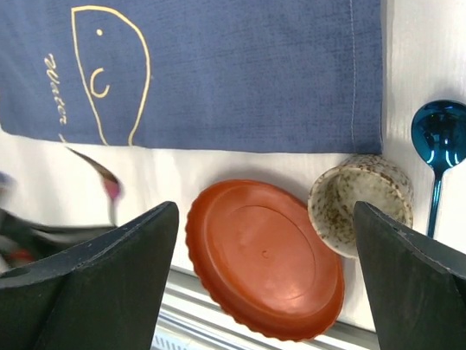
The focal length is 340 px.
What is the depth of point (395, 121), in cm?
23.7
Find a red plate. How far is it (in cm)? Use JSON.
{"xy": [262, 262], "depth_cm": 34.2}
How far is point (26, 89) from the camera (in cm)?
45.0
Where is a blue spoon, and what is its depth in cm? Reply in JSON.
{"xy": [444, 126], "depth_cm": 20.3}
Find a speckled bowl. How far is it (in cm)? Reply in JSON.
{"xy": [362, 169], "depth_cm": 22.0}
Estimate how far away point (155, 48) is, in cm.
31.8
